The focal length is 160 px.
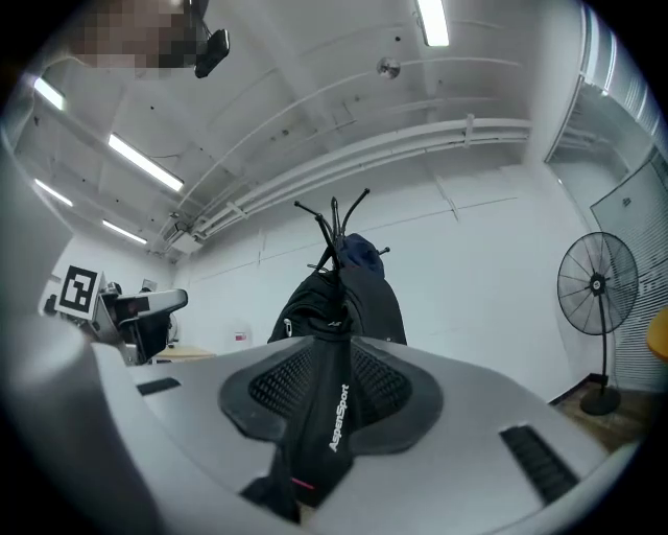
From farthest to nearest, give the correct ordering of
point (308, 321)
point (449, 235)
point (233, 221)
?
point (233, 221) > point (449, 235) > point (308, 321)

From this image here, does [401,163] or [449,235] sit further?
[401,163]

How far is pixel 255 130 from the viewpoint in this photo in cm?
116.6

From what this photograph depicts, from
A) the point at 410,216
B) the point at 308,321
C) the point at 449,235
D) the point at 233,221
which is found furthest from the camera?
the point at 233,221

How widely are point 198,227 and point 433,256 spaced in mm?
3450

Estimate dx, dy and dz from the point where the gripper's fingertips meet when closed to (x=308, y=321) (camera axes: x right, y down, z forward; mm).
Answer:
(-48, 68, 216)

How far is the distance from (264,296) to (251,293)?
0.278 meters

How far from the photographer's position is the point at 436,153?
1.559m

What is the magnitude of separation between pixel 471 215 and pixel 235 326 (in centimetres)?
287.0

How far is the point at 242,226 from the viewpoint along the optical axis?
261.6cm

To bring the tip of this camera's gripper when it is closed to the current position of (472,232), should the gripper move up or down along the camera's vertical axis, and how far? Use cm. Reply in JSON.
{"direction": "up", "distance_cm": 34.7}

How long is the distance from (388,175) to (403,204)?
51.0cm

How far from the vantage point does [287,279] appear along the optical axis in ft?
5.914

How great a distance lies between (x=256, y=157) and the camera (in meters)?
2.102

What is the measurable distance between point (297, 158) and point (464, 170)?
231.3 centimetres

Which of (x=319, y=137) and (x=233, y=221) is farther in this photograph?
(x=233, y=221)

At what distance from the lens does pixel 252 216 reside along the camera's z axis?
2590mm

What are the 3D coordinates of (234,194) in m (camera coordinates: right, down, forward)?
(-1.850, -1.288, 2.496)

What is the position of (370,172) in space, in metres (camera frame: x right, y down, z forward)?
(0.465, -1.195, 1.864)

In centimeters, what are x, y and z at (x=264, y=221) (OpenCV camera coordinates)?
(-113.0, -70.4, 238.6)

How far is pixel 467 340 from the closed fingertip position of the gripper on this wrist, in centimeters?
144.4

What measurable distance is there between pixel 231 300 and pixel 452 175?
335.2 centimetres

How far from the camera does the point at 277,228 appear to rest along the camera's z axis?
219.4 cm

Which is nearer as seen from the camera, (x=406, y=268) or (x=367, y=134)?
(x=406, y=268)

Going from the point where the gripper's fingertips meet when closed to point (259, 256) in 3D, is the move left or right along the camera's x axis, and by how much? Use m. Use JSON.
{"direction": "left", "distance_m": 1.070}

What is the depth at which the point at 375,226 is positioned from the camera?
1.590 m

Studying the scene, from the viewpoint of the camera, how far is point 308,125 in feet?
5.850
